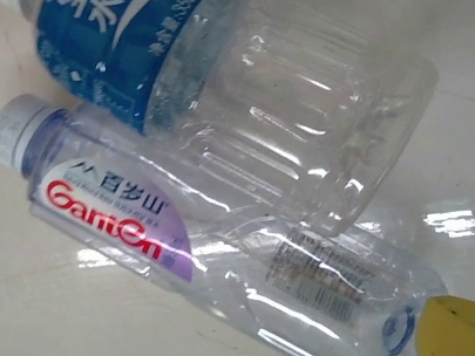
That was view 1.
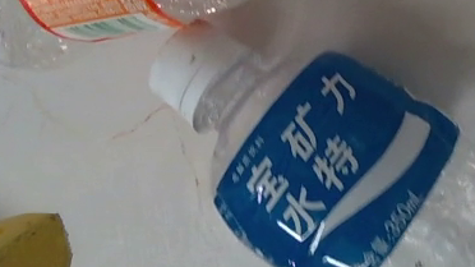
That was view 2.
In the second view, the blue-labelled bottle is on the right.
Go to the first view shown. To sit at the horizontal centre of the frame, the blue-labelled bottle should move right.
